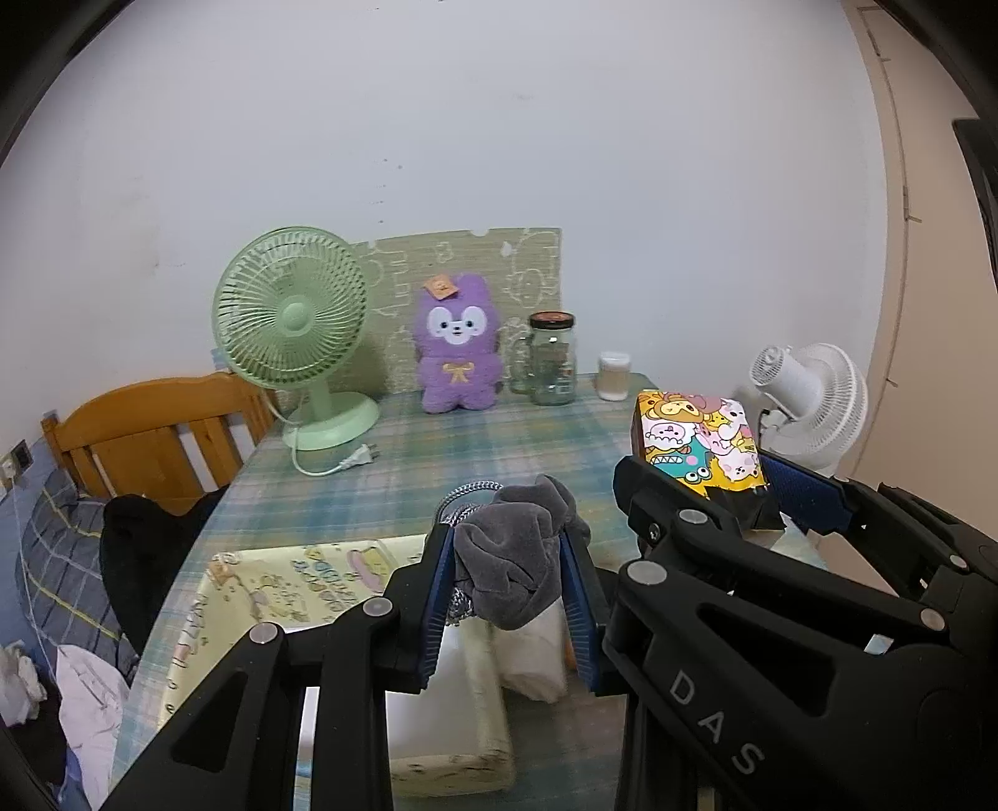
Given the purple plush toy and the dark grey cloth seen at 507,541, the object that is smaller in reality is the dark grey cloth.
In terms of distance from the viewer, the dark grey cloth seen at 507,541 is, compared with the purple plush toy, closer.
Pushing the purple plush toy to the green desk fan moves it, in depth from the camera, closer
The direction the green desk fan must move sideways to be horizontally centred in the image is right.
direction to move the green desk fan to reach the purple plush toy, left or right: right
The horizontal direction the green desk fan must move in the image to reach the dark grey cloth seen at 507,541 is right.
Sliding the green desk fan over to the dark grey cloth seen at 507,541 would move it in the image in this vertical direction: down.
